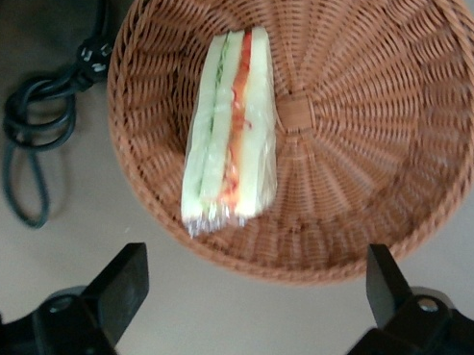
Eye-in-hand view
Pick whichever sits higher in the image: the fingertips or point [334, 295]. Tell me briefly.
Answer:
In the image, the fingertips appear higher than point [334, 295].
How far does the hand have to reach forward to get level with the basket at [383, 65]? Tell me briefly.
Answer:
15.5 centimeters from the fingertips.
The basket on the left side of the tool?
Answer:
no
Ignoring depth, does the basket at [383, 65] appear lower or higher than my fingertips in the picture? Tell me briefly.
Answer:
In the picture, the basket at [383, 65] appears higher than the fingertips.
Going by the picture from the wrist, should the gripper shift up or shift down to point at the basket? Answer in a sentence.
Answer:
Move the hand up.
